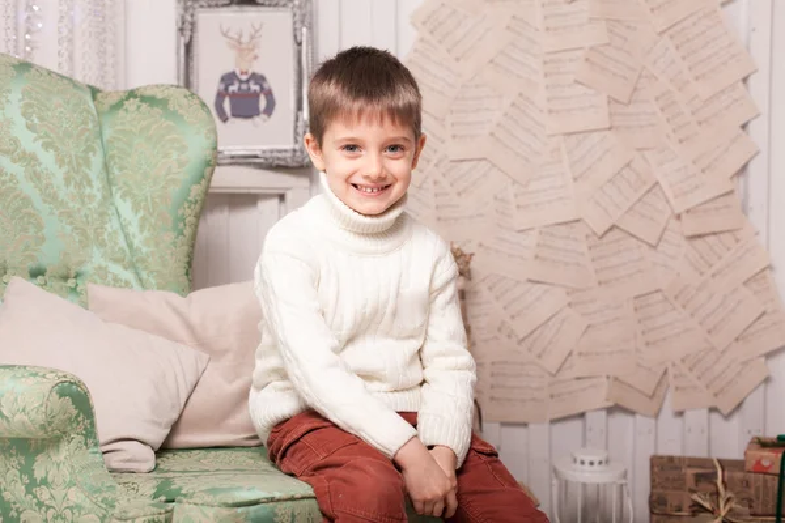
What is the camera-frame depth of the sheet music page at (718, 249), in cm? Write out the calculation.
Edge pixels: (688, 264), (747, 221)
Real size parallel to the image plane ≈ 20.2 cm
Size in the image = √((747 - 688)² + (264 - 221)²) = 73 px
Focal length ≈ 970 px
Depth = focal length × real size / size in the image = 970 × 20.2 / 73 = 268.4 cm
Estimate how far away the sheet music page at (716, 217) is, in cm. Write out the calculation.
Edge pixels: (681, 228), (741, 208)
Real size parallel to the image plane ≈ 17.4 cm
Size in the image = √((741 - 681)² + (228 - 208)²) = 63 px
Depth = focal length × real size / size in the image = 970 × 17.4 / 63 = 267.9 cm
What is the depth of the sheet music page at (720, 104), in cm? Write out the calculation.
Edge pixels: (693, 117), (752, 98)
Real size parallel to the image plane ≈ 16.9 cm
Size in the image = √((752 - 693)² + (117 - 98)²) = 62 px
Depth = focal length × real size / size in the image = 970 × 16.9 / 62 = 264.4 cm
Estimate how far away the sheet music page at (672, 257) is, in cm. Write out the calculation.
Edge pixels: (675, 218), (661, 287)
Real size parallel to the image plane ≈ 19.6 cm
Size in the image = √((675 - 661)² + (287 - 218)²) = 70 px
Depth = focal length × real size / size in the image = 970 × 19.6 / 70 = 271.6 cm
